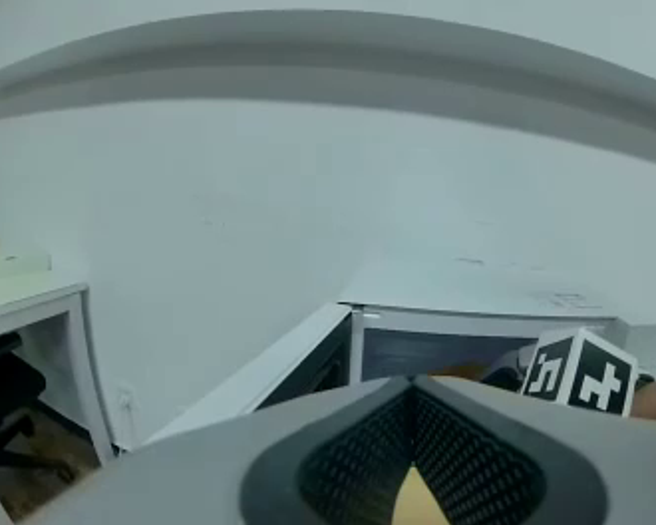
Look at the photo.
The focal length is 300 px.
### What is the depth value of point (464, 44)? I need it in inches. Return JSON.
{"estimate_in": 20.6}

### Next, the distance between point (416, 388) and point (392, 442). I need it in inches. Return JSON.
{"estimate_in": 0.8}

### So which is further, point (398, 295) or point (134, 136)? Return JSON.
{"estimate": "point (134, 136)"}

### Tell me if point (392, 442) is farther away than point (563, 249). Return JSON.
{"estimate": false}

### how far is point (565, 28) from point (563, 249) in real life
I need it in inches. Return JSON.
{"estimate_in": 21.0}

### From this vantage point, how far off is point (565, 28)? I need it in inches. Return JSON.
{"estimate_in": 15.5}

